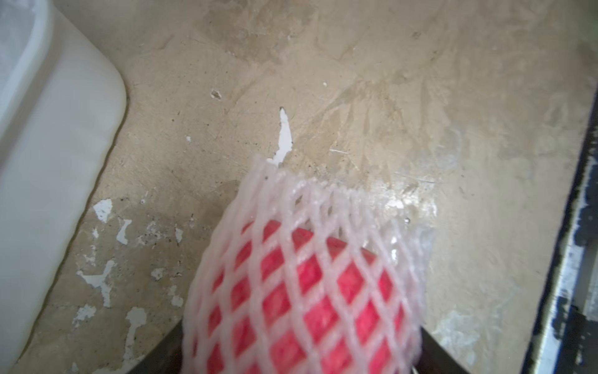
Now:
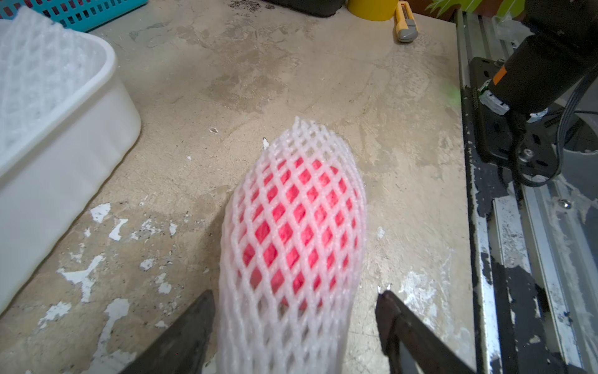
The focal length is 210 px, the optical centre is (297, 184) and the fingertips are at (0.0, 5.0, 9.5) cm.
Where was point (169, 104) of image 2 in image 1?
[157, 51]
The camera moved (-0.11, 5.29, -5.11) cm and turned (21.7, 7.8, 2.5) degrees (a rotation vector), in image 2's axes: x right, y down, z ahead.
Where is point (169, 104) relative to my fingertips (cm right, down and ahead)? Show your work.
Same point in image 1: (157, 51)
Lens distortion: small
Corrected for the turn = (157, 51) rotated by (-21.7, -7.8, -2.5) degrees = (133, 143)
Shift in y = 143 - 104 = 39 px
Pixels from centre = 143 - 184 = -41 px
Depth = (focal length * move down - pixels from centre * move ahead) / shift = (210 * 5.29 - (-41) * (-5.11)) / 39 = (1110.9 - 209.51) / 39 = 901.39 / 39 = 23.1 cm
Right of the camera ~ -14.1 cm
Down from the camera ~ -8.2 cm
From the fingertips = (right, down, depth) - fingertips = (-14.1, -8.2, 23.1) - (0.0, 5.0, 9.5) = (-14.1, -13.2, 13.6) cm
Would the fingertips close on that exact spot? no
